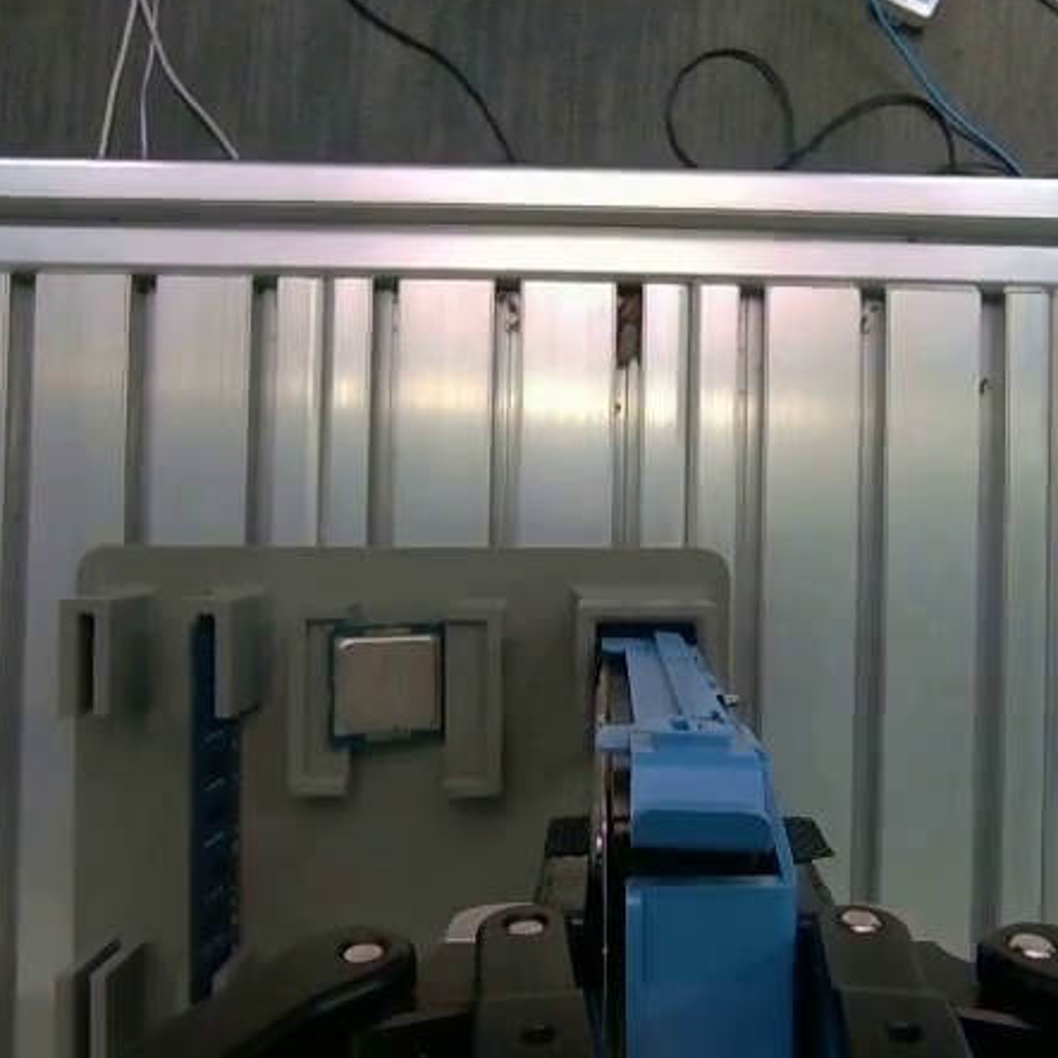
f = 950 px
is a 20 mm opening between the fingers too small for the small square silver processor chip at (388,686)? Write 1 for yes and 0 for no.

1

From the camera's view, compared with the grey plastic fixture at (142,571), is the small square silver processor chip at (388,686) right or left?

right

